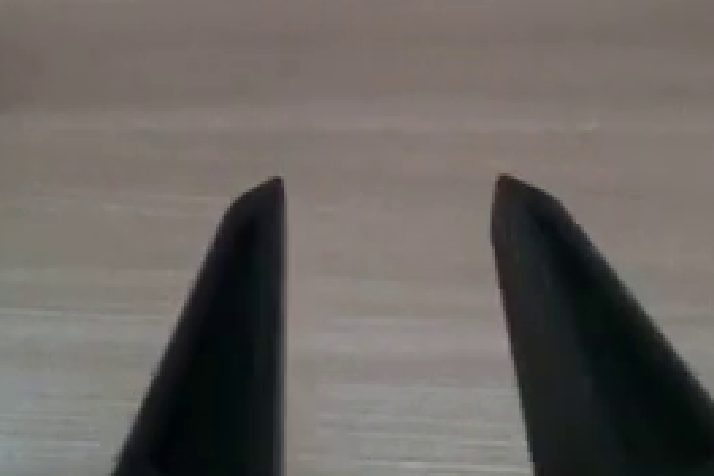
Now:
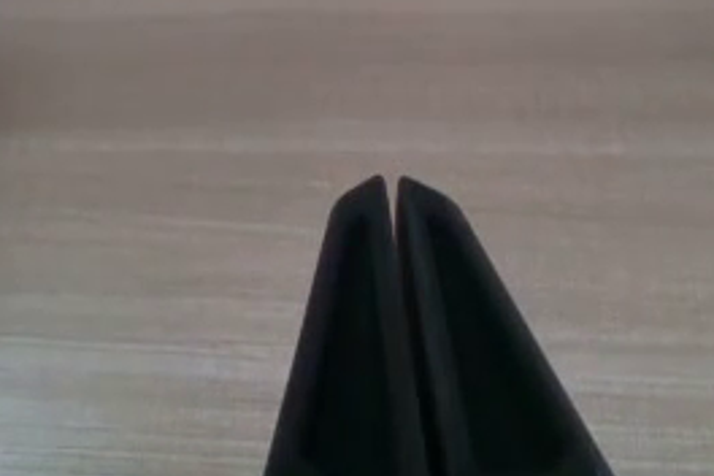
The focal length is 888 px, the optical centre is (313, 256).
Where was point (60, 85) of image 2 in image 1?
[50, 65]
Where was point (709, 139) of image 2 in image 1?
[685, 117]
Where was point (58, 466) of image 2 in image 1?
[44, 431]
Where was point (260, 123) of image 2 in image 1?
[246, 101]
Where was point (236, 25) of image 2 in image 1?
[223, 8]
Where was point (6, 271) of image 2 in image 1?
out of view
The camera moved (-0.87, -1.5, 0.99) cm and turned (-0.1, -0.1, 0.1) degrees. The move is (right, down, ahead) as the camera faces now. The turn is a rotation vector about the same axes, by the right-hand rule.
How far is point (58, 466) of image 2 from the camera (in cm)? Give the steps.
Match in image 1: (44, 431)
Lens distortion: small
Corrected for the turn = (44, 431) rotated by (0.1, 0.1, -0.1) degrees = (46, 430)
Disparity in y = 430 - 466 = -36 px
Pixels from centre = 430 - 256 = 174 px
Depth = (focal length * move down - pixels from centre * move ahead) / disparity = (888 * (-1.5) - 174 * 0.99) / (-36) = (-1332 - 172.26) / (-36) = -1504.26 / (-36) = 41.8 cm
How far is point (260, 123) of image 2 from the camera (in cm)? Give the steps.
Match in image 1: (246, 101)
Lens distortion: small
Corrected for the turn = (246, 101) rotated by (0.1, 0.1, -0.1) degrees = (247, 100)
Disparity in y = 100 - 123 = -23 px
Pixels from centre = 100 - 256 = -156 px
Depth = (focal length * move down - pixels from centre * move ahead) / disparity = (888 * (-1.5) - (-156) * 0.99) / (-23) = (-1332 - (-154.44)) / (-23) = -1177.56 / (-23) = 51.2 cm
